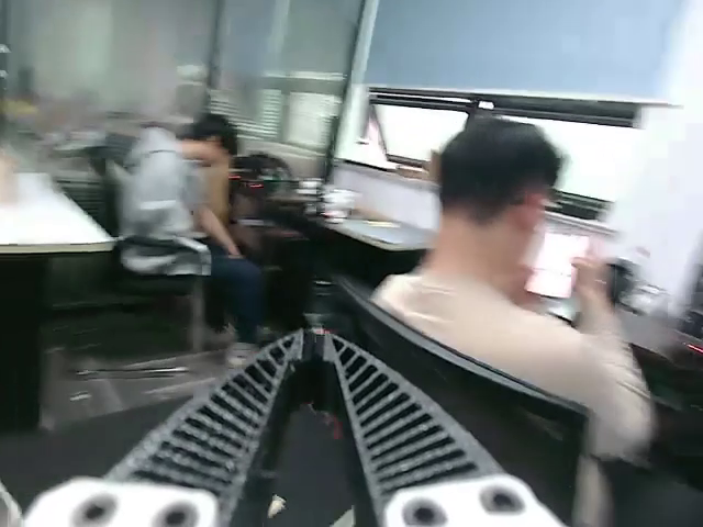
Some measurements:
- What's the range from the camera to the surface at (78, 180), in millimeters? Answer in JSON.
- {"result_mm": 2423}
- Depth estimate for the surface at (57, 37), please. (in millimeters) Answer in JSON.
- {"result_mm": 2326}
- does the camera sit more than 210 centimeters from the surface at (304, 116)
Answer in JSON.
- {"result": true}
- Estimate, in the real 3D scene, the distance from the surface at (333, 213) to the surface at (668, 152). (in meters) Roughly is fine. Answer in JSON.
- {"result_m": 1.54}
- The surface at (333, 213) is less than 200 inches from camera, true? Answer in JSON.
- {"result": true}
